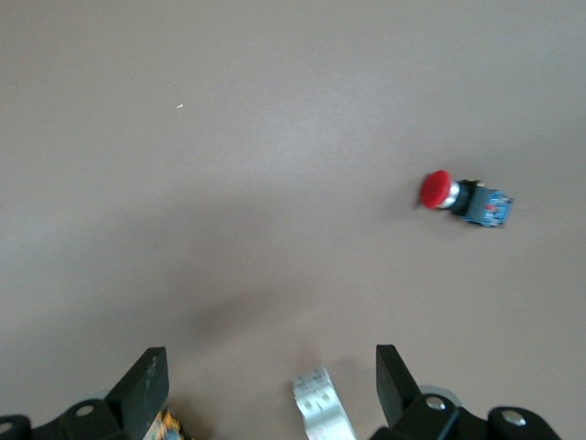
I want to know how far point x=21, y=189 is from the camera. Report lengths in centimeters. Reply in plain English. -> About 30.8 centimetres.
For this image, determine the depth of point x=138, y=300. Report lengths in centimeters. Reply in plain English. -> 33.2 centimetres.
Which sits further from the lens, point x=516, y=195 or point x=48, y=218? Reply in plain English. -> Point x=516, y=195 is further away.
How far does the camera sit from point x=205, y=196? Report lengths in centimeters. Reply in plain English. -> 32.8 centimetres from the camera.
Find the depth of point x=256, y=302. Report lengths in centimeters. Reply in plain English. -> 34.5 centimetres.
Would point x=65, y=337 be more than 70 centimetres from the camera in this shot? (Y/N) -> N
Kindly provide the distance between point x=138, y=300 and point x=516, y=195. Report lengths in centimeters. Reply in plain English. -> I'd say 39.1 centimetres.
